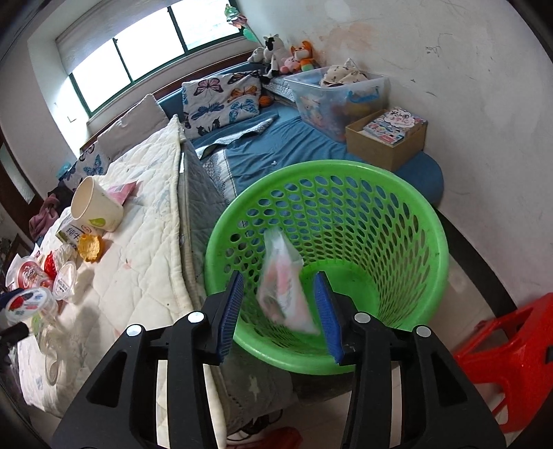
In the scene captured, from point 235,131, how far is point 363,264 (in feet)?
3.520

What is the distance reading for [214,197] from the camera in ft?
1.707

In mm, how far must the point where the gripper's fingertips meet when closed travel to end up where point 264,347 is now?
74

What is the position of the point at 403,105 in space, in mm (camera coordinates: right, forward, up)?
(501, 652, 471)

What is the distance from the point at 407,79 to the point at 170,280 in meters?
0.910

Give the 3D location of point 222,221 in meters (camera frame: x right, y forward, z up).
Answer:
(-0.070, 0.265, 0.002)

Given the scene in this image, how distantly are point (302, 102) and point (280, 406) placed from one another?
3.539 ft

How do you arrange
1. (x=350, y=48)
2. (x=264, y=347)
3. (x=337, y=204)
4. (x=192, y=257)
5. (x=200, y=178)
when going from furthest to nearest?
(x=350, y=48)
(x=200, y=178)
(x=337, y=204)
(x=192, y=257)
(x=264, y=347)

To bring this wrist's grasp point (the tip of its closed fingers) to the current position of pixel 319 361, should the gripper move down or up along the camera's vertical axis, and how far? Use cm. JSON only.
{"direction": "down", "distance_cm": 7.2}

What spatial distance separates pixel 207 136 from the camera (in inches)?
49.57

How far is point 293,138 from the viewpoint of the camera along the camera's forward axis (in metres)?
0.906

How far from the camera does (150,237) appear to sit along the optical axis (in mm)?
234

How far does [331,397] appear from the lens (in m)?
0.277

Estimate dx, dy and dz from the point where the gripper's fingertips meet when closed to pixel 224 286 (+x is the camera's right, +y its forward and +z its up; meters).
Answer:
(-0.059, 0.090, -0.032)

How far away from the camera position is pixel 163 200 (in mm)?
275

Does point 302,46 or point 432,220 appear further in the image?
point 302,46

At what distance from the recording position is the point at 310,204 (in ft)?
1.123

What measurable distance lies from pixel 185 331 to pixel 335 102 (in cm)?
81.9

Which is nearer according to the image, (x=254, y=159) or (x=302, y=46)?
(x=254, y=159)

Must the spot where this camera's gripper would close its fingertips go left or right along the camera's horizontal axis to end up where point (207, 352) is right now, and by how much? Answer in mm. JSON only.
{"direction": "left", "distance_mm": 26}

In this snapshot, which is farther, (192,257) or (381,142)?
(381,142)

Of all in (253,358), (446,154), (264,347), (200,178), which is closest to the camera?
(264,347)

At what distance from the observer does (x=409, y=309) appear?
17.3cm

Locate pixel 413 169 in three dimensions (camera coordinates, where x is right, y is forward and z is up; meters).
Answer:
(0.467, 0.610, 0.184)

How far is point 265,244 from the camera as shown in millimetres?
318

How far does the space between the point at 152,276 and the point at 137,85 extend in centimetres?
241.7

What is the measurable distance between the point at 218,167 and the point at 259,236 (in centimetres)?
71.1
